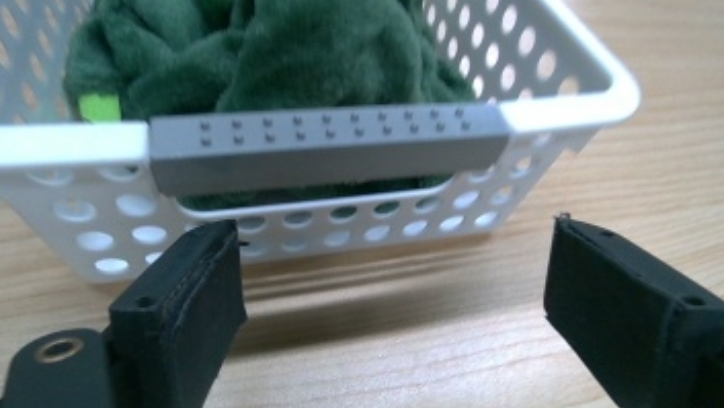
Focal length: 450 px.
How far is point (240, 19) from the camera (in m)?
0.167
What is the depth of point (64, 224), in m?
0.114
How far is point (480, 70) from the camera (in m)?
0.182
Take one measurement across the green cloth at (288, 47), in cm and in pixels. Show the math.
Physical span ≈ 13.6 cm
Endpoints: (70, 47), (433, 47)
Apparent span = 433 - 70 = 363 px
